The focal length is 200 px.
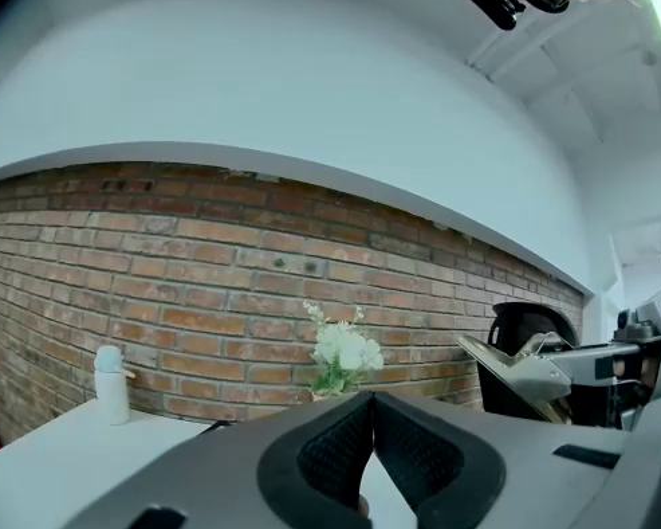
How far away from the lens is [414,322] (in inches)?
23.15

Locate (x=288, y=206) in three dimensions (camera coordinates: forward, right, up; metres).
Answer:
(0.580, -0.119, 0.166)

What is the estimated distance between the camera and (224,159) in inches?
18.95

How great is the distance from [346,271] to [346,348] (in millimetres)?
275

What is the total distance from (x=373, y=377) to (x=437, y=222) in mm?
556

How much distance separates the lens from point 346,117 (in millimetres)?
513

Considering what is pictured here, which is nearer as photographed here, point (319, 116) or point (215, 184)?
point (319, 116)

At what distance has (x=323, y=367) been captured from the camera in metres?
0.410

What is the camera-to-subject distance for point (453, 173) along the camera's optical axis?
0.571 m

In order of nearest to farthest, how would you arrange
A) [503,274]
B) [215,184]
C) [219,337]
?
[219,337] → [215,184] → [503,274]

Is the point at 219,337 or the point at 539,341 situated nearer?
the point at 539,341

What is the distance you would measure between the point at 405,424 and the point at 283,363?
0.495 meters

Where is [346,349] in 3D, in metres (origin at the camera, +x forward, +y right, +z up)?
(0.331, 0.025, -0.148)

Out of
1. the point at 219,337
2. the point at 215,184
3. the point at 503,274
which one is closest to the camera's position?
the point at 219,337

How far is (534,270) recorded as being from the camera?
2.669 ft

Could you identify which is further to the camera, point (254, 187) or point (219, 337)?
point (254, 187)

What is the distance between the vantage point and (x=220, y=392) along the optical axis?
440 mm

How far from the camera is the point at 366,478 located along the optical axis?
261mm

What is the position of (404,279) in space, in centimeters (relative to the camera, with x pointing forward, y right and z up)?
(61.1, 23.3, -4.6)

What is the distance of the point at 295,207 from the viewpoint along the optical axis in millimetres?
583

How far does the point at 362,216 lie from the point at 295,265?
254 millimetres

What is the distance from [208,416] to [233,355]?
0.624ft

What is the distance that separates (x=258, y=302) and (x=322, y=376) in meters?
0.245
